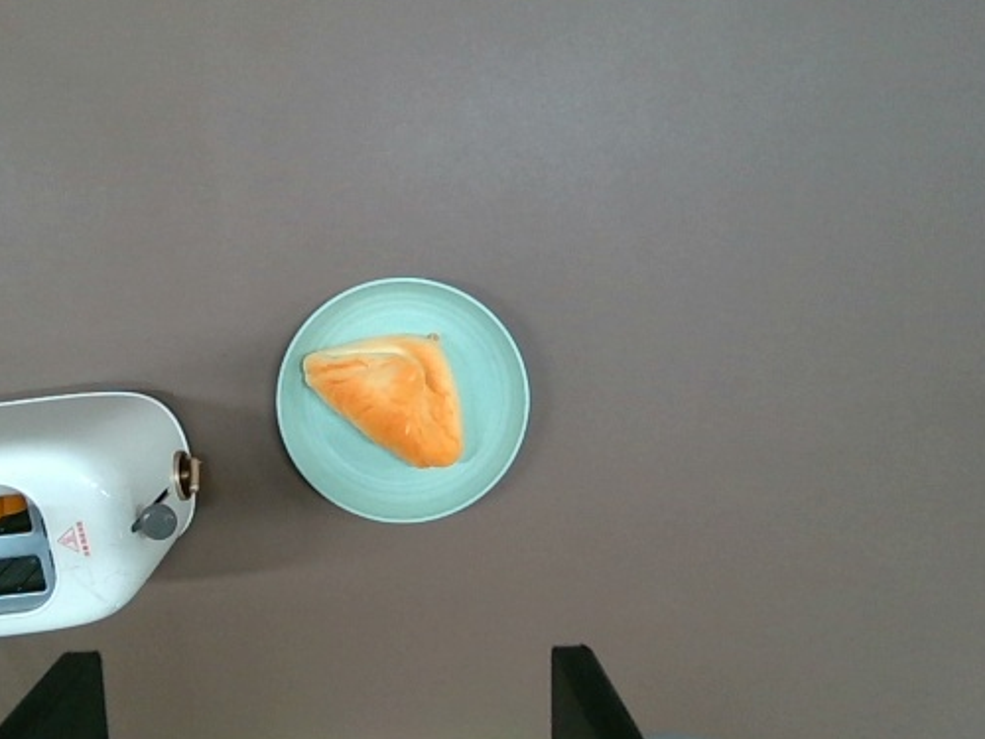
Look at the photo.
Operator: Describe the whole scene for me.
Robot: A golden-brown, roughly triangular piece of bread or pastry sits on a pale green plate on a plain grey-brown surface. Part of a white toaster is in view at the left edge. Two dark gripper fingers reach in from the bottom of the photo.
Operator: The triangular pastry near (394, 403): how wide in centimeters?
Robot: I'd estimate 9.4 centimetres.
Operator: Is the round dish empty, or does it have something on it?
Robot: It has something on it.
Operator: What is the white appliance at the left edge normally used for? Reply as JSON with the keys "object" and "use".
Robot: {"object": "toaster", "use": "toasting slices of bread"}
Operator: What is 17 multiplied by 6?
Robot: 17 multiplied by 6 is 102.
Operator: Can you estimate how wide the green plate near (337, 470) actually is in centimeters?
Robot: Looks like 20.3 centimetres.
Operator: Out of the brown knob near (188, 475) and the cream-white toaster near (42, 470), which is closer in?
Robot: The cream-white toaster sits closer.
